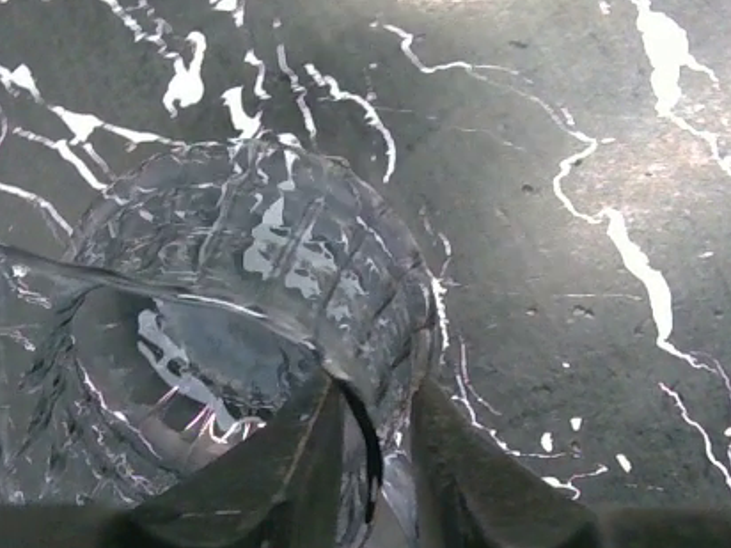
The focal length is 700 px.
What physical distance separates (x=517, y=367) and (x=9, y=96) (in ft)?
0.579

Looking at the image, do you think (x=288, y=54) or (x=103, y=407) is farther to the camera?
(x=103, y=407)

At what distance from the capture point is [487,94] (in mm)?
202

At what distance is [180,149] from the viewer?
0.688 ft

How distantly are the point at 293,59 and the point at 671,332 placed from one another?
14.5cm

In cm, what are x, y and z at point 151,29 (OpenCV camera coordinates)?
(-6.0, -6.9, 20.0)

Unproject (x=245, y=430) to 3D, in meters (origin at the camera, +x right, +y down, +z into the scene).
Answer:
(-0.041, 0.053, 0.236)

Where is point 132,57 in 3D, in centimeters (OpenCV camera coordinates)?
(-6.7, -6.2, 20.3)

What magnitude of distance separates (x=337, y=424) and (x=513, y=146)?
4.70 inches

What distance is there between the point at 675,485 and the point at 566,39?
0.512 ft

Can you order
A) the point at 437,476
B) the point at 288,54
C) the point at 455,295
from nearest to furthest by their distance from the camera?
the point at 437,476
the point at 288,54
the point at 455,295

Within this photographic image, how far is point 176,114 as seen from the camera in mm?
207

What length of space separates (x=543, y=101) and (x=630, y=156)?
0.102 feet

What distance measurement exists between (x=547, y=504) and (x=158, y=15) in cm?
17.6

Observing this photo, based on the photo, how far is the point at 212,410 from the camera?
0.770 ft

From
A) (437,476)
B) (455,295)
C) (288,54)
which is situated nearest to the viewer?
(437,476)

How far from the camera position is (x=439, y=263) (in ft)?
0.714

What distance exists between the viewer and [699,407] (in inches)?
9.02

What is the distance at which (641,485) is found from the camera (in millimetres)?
239

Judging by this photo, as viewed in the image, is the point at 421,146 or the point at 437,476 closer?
the point at 437,476

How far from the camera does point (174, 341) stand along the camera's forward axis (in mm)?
230

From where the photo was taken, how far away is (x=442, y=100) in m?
0.203

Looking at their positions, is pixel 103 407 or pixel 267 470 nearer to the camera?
pixel 267 470
